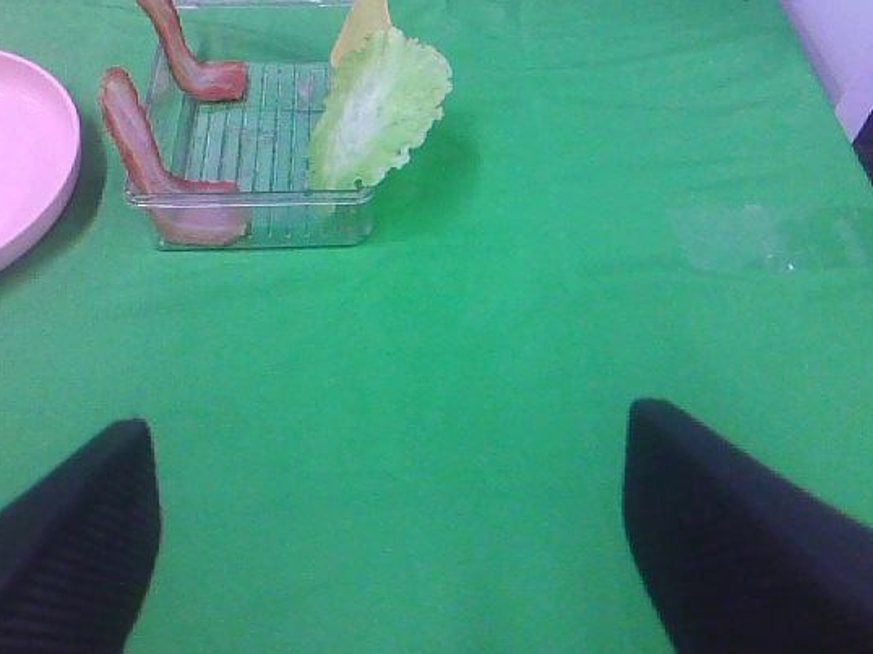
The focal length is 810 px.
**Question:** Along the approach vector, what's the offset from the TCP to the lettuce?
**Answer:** 34.6 centimetres from the fingertips.

